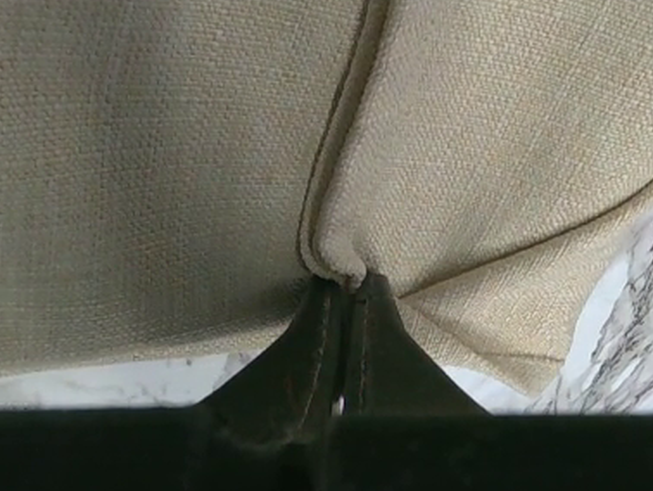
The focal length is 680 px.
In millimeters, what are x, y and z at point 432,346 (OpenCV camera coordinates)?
(24, 23, 155)

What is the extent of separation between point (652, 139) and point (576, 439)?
11.0cm

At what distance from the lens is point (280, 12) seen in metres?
0.10

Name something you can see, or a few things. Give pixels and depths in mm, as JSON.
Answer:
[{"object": "napkin", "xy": [120, 23], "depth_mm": 97}]

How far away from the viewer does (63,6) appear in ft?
0.31

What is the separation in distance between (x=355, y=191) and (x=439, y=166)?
0.056 ft

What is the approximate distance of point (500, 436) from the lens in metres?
0.03

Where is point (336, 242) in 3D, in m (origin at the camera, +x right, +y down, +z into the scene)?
(0.002, -0.001, 0.134)

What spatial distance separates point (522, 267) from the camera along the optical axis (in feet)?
0.47

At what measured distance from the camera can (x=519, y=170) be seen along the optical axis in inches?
5.15

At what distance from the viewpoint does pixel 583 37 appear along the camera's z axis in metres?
0.12

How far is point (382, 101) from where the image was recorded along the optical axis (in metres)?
0.12

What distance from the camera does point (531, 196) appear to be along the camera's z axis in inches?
5.29

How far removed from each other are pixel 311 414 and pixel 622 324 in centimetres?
16.8

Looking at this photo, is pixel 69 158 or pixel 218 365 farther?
pixel 218 365

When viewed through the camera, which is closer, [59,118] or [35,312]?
[59,118]

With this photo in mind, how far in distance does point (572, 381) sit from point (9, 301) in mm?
180

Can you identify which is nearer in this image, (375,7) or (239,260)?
(375,7)
